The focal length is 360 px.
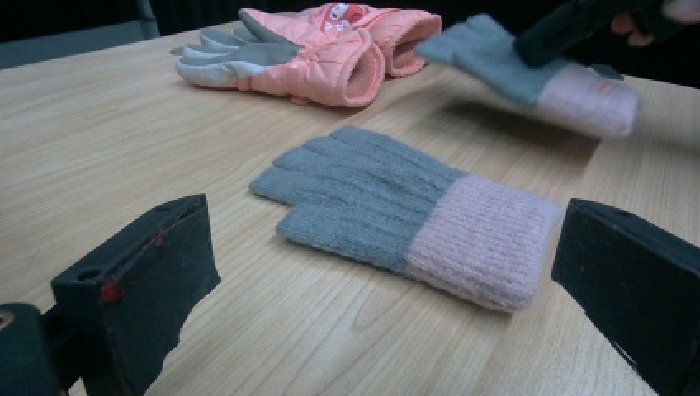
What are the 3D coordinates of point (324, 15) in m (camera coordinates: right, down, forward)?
(-0.026, -0.201, 0.393)

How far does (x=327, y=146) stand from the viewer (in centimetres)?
23.2

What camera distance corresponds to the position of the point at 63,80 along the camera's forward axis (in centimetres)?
35.5

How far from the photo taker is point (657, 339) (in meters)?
0.066

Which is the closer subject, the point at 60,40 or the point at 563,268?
the point at 563,268

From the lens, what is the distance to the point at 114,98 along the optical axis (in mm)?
319

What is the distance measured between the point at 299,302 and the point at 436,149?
0.154m

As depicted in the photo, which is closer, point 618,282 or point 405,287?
point 618,282

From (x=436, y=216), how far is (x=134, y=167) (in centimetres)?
19.2

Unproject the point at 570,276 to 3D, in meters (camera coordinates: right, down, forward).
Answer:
(0.054, 0.019, 0.086)

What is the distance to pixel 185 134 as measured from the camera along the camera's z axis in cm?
26.7

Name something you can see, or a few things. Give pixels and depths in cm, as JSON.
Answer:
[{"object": "grey knit glove", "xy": [397, 208], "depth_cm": 17.9}]

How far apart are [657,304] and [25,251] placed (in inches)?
9.32

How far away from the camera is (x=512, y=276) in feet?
0.451

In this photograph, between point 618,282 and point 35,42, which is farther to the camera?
point 35,42

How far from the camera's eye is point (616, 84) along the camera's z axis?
24.5cm

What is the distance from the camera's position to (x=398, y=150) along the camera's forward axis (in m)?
0.226
